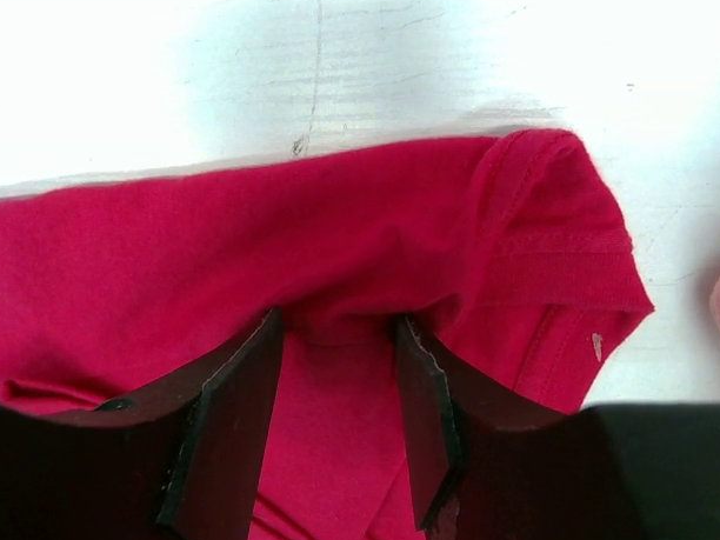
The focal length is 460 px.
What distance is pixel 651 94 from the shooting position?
121mm

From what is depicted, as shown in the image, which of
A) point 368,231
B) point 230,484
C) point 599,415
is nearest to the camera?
point 599,415

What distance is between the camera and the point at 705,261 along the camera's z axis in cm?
13.4

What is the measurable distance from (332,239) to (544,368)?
0.077m

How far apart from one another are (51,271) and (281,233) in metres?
0.080

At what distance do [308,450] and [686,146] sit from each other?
0.497 feet

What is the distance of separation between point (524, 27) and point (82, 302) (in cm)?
15.7

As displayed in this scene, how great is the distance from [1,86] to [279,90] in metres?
0.087

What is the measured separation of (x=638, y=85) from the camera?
121mm

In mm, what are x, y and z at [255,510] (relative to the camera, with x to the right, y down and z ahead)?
(-40, 93, 176)

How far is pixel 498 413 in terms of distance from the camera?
7.3 cm

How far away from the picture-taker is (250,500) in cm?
10.9

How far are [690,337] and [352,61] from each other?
5.21 inches

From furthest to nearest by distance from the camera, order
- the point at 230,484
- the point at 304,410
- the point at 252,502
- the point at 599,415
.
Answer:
1. the point at 304,410
2. the point at 252,502
3. the point at 230,484
4. the point at 599,415

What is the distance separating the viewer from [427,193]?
0.131 metres

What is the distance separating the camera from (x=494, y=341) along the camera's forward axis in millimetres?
144

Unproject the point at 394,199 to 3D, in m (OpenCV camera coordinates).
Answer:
(0.010, -0.020, 0.132)

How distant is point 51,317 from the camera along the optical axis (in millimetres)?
154

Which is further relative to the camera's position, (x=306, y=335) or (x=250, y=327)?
(x=306, y=335)

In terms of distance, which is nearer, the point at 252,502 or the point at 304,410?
the point at 252,502

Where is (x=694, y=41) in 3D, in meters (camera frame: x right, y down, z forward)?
(0.085, -0.058, 0.116)

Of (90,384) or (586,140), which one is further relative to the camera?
(90,384)

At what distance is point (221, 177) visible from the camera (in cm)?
13.6
